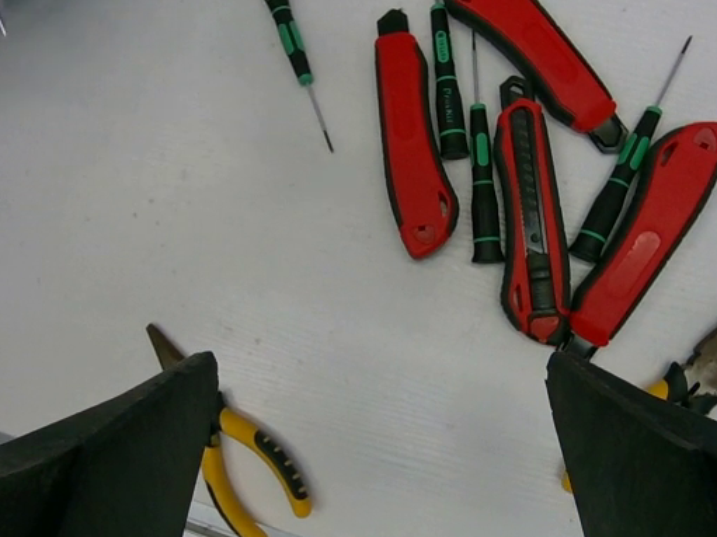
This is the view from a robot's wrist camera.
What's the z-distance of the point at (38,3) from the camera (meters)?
0.411
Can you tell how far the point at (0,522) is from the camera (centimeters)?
6.8
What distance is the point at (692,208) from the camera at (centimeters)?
29.5
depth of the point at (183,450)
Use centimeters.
12.7
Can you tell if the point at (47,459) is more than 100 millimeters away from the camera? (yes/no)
No
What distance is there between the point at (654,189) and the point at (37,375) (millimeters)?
419
